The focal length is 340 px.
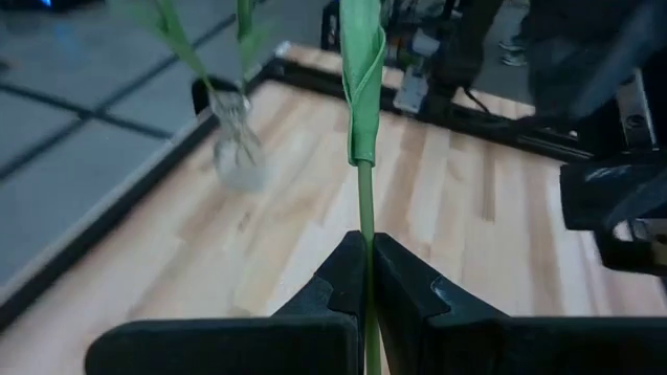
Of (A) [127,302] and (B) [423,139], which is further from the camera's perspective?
(B) [423,139]

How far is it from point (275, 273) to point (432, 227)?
0.774 ft

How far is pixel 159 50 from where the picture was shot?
249.8 cm

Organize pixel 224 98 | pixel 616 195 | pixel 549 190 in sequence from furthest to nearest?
1. pixel 549 190
2. pixel 224 98
3. pixel 616 195

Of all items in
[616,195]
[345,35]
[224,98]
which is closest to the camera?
[345,35]

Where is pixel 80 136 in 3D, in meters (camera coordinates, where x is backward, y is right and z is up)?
(-1.782, -1.333, 0.267)

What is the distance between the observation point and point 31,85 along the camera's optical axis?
204.6 cm

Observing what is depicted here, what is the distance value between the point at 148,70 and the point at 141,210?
7.317 ft

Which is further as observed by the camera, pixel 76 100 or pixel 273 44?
pixel 273 44

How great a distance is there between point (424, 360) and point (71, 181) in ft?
6.404

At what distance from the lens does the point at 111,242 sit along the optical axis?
0.428m

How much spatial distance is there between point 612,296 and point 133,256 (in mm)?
624

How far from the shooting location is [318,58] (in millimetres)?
810

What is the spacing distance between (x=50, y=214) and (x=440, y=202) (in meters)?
1.645

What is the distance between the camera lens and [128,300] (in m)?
0.380

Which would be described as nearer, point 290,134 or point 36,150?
point 290,134

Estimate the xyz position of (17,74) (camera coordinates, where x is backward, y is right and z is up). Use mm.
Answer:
(-2104, -1952, 695)

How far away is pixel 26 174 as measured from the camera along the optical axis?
5.158 feet

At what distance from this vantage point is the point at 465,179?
0.578 m

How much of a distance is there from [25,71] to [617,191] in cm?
294.7

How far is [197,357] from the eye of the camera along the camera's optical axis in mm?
36

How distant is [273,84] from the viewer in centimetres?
72.6

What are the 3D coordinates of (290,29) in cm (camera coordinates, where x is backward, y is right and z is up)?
(-295.3, -37.3, 137.1)
